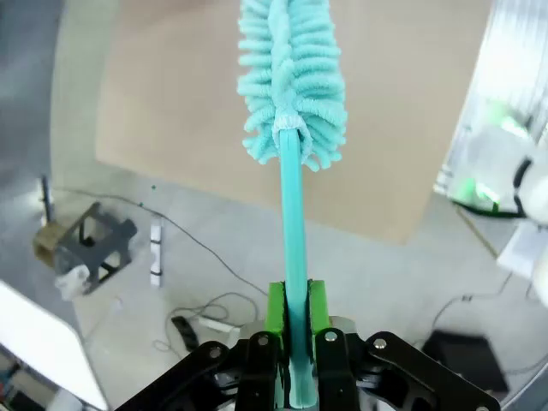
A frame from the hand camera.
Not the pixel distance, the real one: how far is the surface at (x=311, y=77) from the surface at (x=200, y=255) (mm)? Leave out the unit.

1613

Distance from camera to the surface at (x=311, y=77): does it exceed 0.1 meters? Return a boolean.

True

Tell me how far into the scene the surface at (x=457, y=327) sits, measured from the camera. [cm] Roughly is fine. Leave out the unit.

166

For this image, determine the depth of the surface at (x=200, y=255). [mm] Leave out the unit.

1672

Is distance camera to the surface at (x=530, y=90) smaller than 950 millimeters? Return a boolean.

True

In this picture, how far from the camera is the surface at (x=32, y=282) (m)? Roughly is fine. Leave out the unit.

2.10

